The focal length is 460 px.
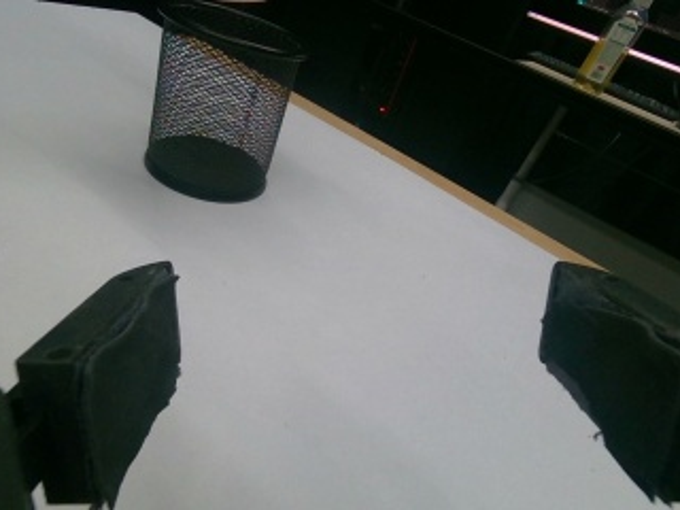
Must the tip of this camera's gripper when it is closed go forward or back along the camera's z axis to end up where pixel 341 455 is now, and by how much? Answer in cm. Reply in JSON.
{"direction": "forward", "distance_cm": 6.2}

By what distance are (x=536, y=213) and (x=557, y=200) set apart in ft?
0.264

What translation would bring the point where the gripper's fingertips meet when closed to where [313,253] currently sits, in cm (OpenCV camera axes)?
(-2.1, -0.7, 16.9)

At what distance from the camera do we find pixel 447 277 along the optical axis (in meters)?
0.314

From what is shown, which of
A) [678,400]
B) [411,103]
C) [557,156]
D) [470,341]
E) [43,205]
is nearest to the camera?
[678,400]

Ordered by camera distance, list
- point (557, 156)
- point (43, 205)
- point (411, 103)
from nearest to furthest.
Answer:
point (43, 205)
point (557, 156)
point (411, 103)

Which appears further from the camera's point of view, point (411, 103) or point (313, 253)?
point (411, 103)

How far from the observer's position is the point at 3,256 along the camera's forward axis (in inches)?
7.65

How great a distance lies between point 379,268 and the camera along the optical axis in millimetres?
294

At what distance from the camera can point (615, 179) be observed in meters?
1.526

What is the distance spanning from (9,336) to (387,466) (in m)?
0.150

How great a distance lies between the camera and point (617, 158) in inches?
59.12

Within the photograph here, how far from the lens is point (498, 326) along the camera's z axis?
28.7 cm

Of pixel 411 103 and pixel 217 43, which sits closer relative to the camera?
pixel 217 43

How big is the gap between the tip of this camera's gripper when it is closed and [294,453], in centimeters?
8.9

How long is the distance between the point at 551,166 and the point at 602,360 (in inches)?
66.40

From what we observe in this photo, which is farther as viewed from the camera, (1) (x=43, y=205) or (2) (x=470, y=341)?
(2) (x=470, y=341)

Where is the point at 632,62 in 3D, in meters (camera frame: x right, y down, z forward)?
(0.841, -0.555, 1.356)

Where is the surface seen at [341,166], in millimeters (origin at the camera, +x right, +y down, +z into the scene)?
(1, -79, 412)

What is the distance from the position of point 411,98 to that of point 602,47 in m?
0.784

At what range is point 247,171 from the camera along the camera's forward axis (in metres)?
0.292

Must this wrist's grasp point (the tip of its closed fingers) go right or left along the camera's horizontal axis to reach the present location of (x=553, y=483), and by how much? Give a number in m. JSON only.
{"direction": "right", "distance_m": 0.087}

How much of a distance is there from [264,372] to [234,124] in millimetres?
149

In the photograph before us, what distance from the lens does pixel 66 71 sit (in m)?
0.375

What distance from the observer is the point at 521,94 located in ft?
5.090

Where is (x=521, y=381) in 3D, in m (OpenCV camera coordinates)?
(0.097, 0.068, 0.251)

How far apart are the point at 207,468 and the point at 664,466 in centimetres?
13.1
